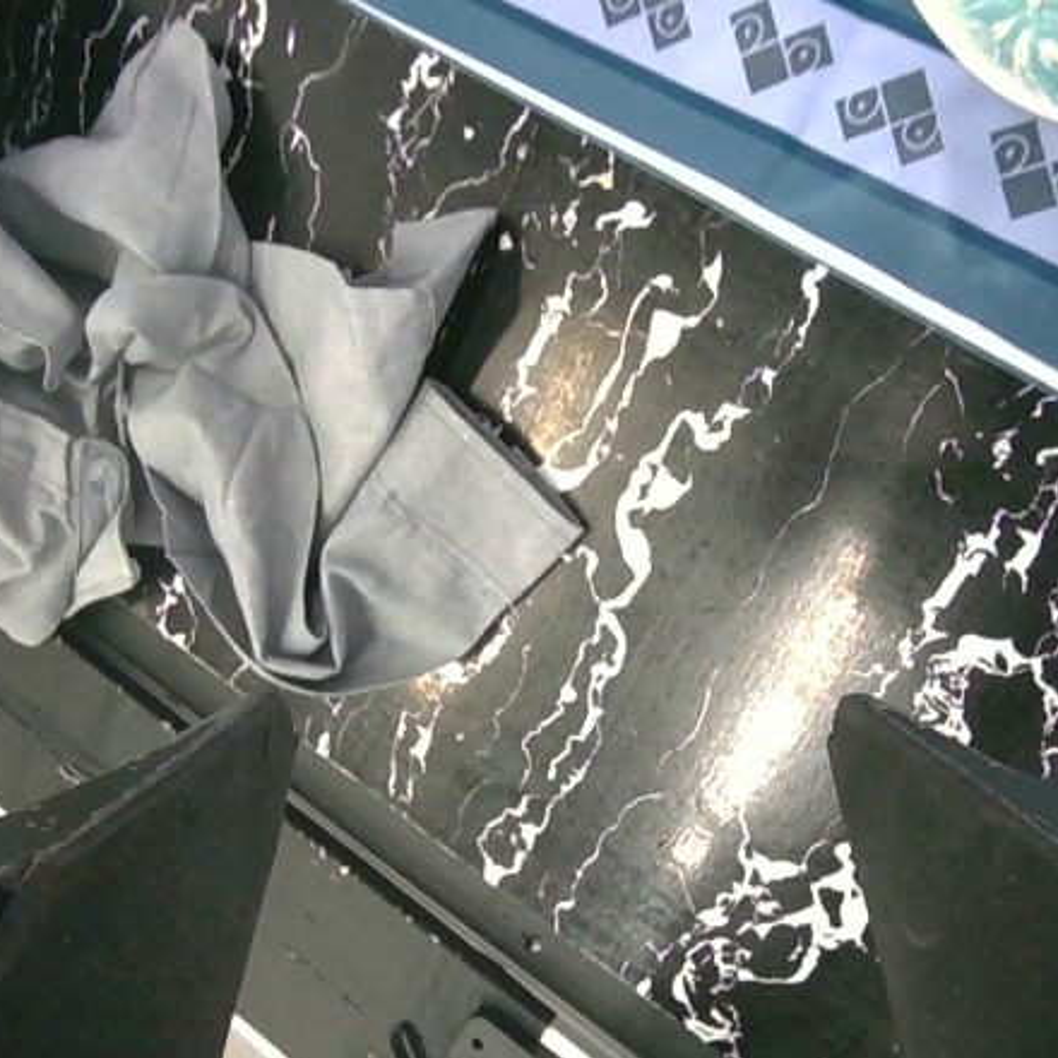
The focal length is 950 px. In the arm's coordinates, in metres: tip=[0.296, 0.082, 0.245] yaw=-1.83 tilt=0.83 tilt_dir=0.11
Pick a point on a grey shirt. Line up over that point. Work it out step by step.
Grey shirt: pixel (66, 366)
Spot straight below the gripper: (785, 574)
Offset right in the picture ≈ -0.317 m
Offset up in the picture ≈ 0.090 m
Picture right, in the arm's axes = (cos(yaw), sin(yaw)) = (cos(-1.83), sin(-1.83)) = (-0.256, -0.967)
Picture up, in the arm's axes = (-sin(yaw), cos(yaw)) = (0.967, -0.256)
Move = offset right × picture right + offset up × picture up = -0.317 × (-0.256, -0.967) + 0.090 × (0.967, -0.256) = (0.168, 0.283) m
Goal = tip + move = (0.296, 0.082) + (0.168, 0.283) = (0.464, 0.365) m
Length of the move = √(0.168² + 0.283²) = 0.329 m
Lined up before the move (within 0.02 m)? 0.329 ≥ 0.02, so no
